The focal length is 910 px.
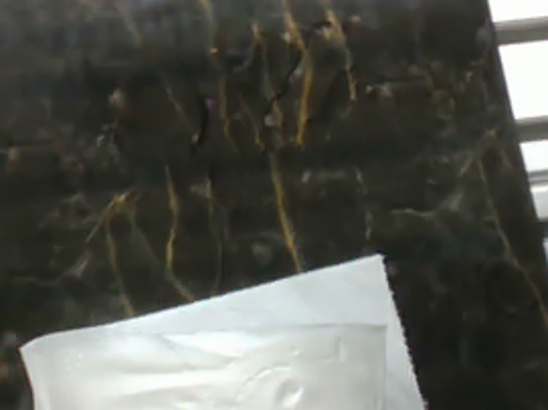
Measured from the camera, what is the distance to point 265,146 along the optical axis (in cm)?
34.3

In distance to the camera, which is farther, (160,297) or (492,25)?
(492,25)

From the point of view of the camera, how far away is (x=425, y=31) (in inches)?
13.93

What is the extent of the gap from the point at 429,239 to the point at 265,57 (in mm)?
92

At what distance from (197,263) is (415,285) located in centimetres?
8.2

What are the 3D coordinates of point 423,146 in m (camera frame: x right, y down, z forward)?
(0.057, -0.022, 0.349)

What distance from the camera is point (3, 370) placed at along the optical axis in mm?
324

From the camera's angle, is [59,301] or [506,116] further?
[506,116]

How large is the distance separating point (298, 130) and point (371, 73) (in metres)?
0.036

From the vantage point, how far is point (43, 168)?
1.096ft

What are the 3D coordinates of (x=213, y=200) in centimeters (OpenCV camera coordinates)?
(-2.3, -0.2, 33.9)

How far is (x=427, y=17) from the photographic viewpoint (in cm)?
35.4

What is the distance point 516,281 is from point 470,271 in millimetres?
18

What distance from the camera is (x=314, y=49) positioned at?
1.145 ft

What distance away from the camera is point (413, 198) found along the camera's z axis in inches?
13.63

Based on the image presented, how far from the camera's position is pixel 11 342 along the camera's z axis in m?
0.326

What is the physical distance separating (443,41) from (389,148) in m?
0.047

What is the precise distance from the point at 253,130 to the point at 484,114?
8.8 cm

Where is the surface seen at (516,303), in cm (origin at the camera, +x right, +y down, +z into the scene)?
(9.0, 3.7, 34.6)

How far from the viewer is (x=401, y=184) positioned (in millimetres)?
346
